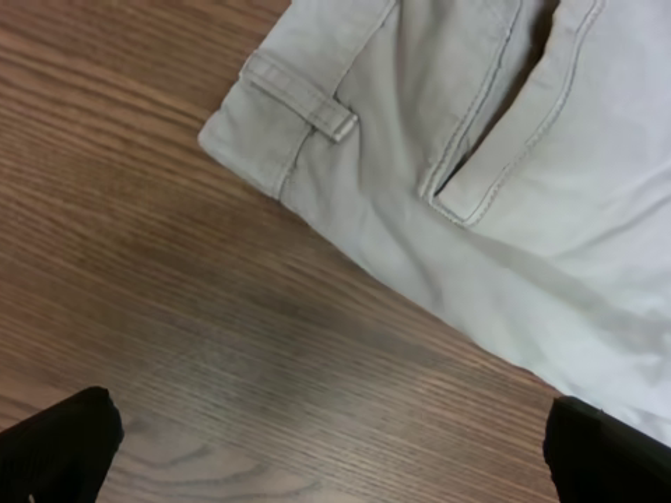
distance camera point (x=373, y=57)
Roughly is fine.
8 in.
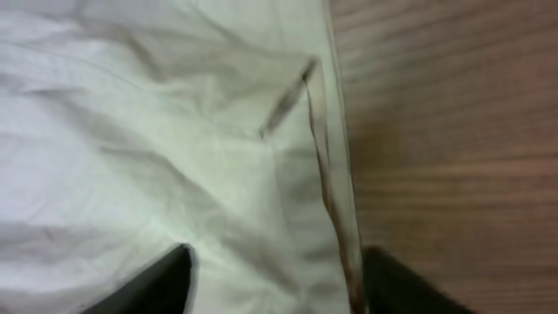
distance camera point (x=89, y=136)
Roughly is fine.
9 in.
